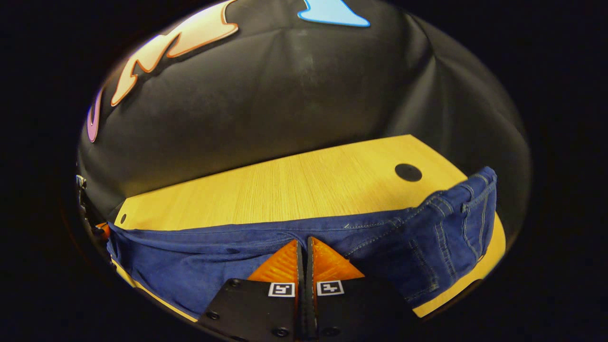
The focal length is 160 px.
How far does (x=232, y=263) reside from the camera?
0.132 metres

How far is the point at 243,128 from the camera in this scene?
0.880ft

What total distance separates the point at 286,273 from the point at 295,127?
283mm

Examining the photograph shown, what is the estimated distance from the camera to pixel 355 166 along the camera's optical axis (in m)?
0.274

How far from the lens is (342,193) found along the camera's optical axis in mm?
225

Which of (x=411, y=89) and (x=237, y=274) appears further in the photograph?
(x=411, y=89)

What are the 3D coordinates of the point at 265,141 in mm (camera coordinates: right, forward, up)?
(-80, 301, 77)

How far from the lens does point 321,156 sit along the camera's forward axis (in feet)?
1.030

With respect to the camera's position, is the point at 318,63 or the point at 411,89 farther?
the point at 411,89

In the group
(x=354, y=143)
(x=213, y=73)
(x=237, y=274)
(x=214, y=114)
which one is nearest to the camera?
(x=237, y=274)

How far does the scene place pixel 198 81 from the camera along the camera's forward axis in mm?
175

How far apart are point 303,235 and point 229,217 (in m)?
0.120

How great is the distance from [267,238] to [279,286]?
0.097 meters

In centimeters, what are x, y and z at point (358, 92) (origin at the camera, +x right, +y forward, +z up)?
(12.0, 27.6, 20.4)

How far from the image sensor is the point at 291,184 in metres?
0.251

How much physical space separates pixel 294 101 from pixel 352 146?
0.175 meters

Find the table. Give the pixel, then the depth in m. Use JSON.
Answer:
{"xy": [294, 185], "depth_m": 0.248}

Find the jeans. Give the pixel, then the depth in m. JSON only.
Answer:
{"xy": [266, 247], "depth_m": 0.148}

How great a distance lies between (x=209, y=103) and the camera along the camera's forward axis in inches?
8.40
